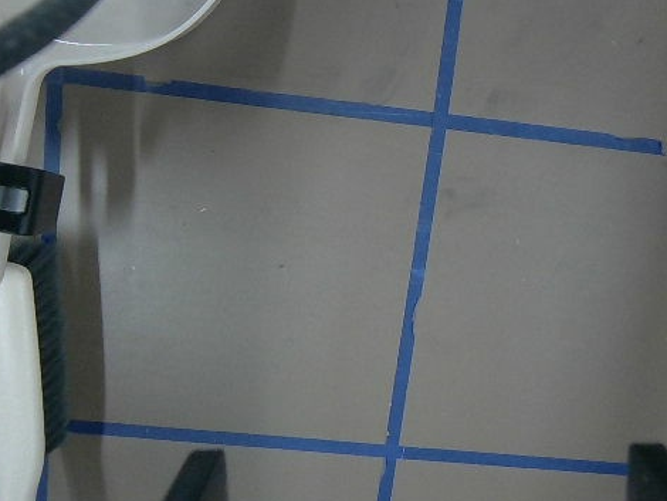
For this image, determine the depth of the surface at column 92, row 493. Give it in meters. 0.487 m from the camera.
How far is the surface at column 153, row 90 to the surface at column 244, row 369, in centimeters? I'd say 19.6 cm.
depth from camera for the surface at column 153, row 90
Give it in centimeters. Maybe 41.8 cm.
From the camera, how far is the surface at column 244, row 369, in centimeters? Its depth is about 46.4 cm.
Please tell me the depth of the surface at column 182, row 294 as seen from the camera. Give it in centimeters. Its depth is about 45.1 cm.
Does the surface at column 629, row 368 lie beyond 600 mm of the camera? Nope.
